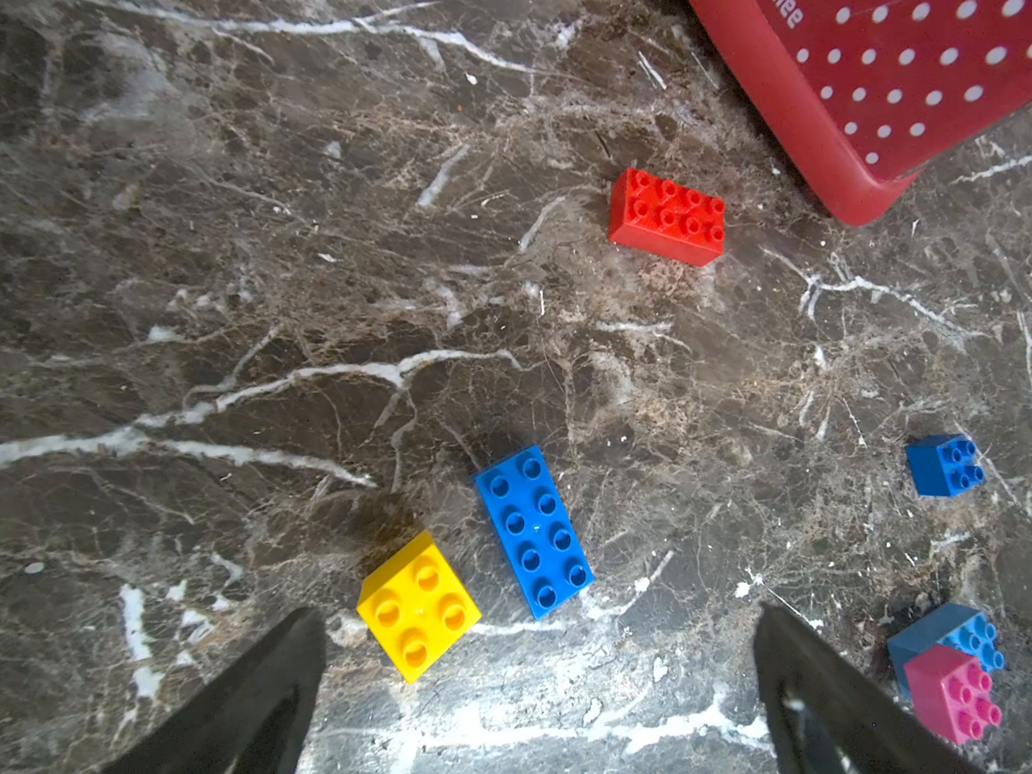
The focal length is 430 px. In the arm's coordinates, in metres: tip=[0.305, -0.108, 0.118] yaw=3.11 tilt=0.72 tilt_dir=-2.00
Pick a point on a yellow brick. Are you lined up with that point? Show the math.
Yellow brick: at (416, 605)
Going straight down, the gripper lands at: (463, 550)
Gap right in the image ≈ -0.022 m
Gap up in the image ≈ -0.011 m
Image right, in the arm's axes = (cos(yaw), sin(yaw)) = (cos(3.11), sin(3.11)) = (-1.000, 0.032)
Image up, in the arm's axes = (-sin(yaw), cos(yaw)) = (-0.032, -1.000)
Move = gap right · image right + gap up · image up = -0.022 · (-1.000, 0.032) + (-0.011) · (-0.032, -1.000) = (0.022, 0.010) m
Target = tip + move = (0.305, -0.108) + (0.022, 0.010) = (0.327, -0.098) m
Distance to move = √(0.022² + 0.010²) = 0.024 m
Lined up (within 0.02 m)? 0.024 ≥ 0.02, so no
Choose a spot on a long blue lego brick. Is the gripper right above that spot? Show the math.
Long blue lego brick: at (958, 627)
Going straight down, the gripper lands at: (463, 550)
Gap right in the image ≈ 0.300 m
Gap up in the image ≈ -0.055 m
Image right, in the arm's axes = (cos(yaw), sin(yaw)) = (cos(3.11), sin(3.11)) = (-1.000, 0.032)
Image up, in the arm's axes = (-sin(yaw), cos(yaw)) = (-0.032, -1.000)
Move = gap right · image right + gap up · image up = 0.300 · (-1.000, 0.032) + (-0.055) · (-0.032, -1.000) = (-0.298, 0.065) m
Target = tip + move = (0.305, -0.108) + (-0.298, 0.065) = (0.007, -0.043) m
Distance to move = √((-0.298)² + 0.065²) = 0.305 m
Lined up (within 0.02 m)? 0.305 ≥ 0.02, so no
